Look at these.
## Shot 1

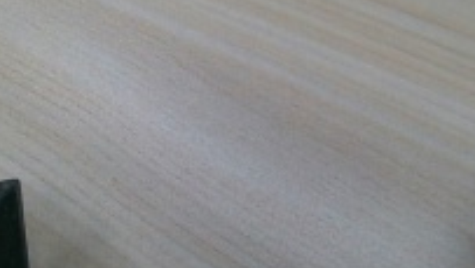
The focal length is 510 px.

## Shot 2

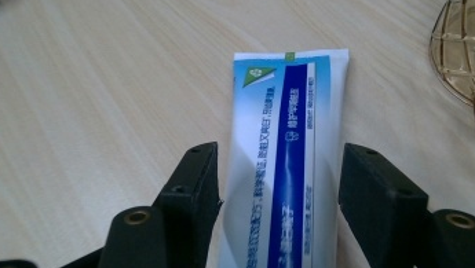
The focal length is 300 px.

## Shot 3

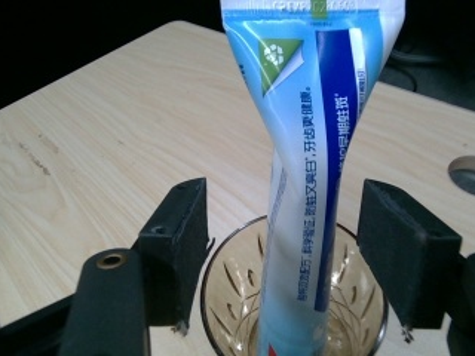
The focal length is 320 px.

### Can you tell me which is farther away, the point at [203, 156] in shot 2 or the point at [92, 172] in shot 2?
point at [92, 172] in shot 2

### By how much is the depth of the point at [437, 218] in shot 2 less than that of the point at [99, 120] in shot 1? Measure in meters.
0.052

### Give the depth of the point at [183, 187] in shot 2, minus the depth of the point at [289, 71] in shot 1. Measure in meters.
-0.048

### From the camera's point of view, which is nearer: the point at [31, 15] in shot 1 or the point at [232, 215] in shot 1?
point at [232, 215] in shot 1

